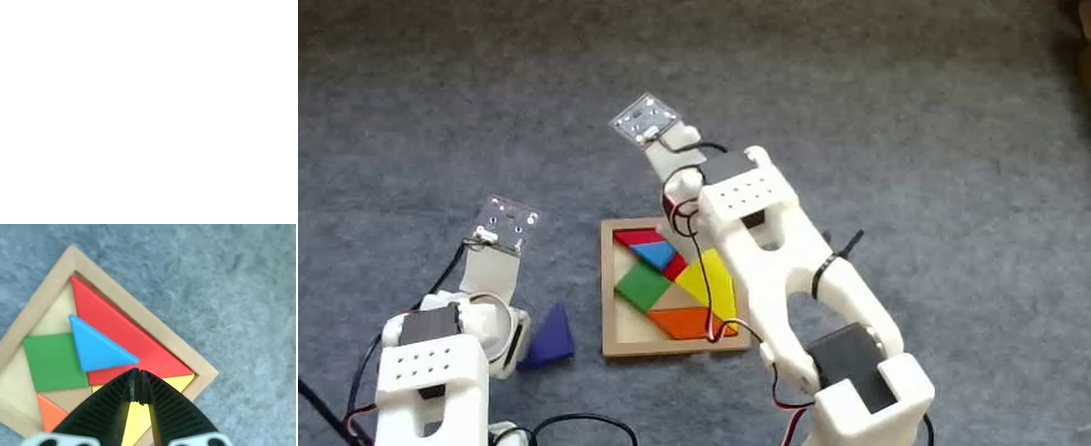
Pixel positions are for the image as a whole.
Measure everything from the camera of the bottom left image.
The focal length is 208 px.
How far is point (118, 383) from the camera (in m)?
0.109
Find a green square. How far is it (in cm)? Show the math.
Location: (53, 363)
Endpoints: (52, 334), (59, 389)
Span in pixels = sqrt((59 - 52)^2 + (389 - 334)^2) = 55 px
True span: about 3.6 cm
Distance from the camera = focal length * true span / span in pixels = 208 * 3.6 / 55 = 13.6 cm
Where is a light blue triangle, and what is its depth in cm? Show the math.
Location: (97, 346)
Endpoints: (82, 371), (106, 335)
Span in pixels = sqrt((106 - 82)^2 + (371 - 335)^2) = 43 px
True span: about 2.6 cm
Distance from the camera = focal length * true span / span in pixels = 208 * 2.6 / 43 = 12.6 cm
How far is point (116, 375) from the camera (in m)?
0.134
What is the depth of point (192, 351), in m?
0.135
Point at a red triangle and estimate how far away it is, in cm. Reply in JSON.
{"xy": [116, 333], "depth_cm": 12.9}
